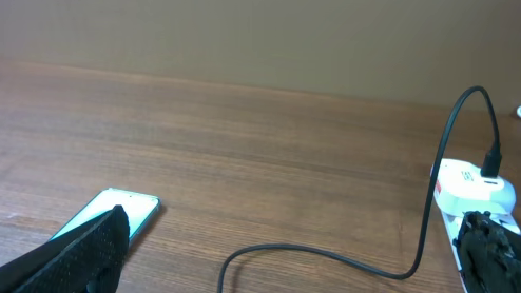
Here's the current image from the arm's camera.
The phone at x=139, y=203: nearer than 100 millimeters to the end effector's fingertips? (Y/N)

N

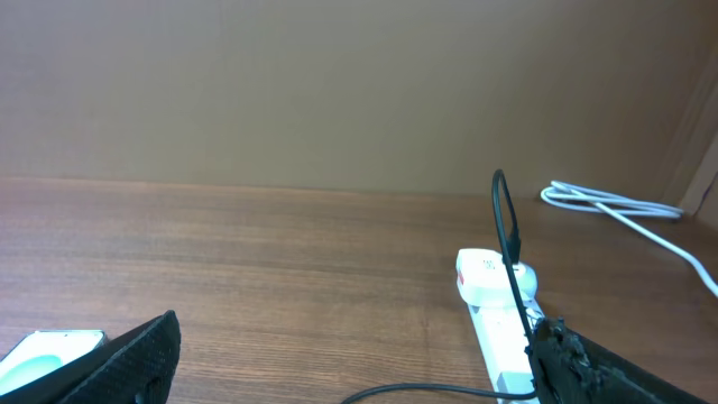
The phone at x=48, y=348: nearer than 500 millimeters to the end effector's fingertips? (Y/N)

Y

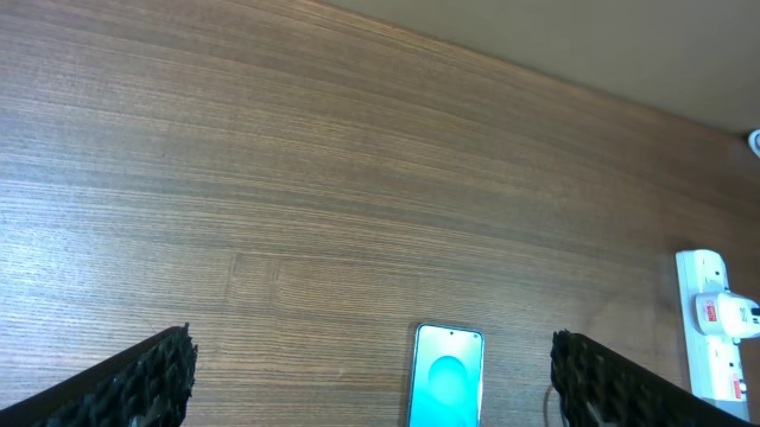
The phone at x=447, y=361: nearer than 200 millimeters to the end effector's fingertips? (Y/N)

N

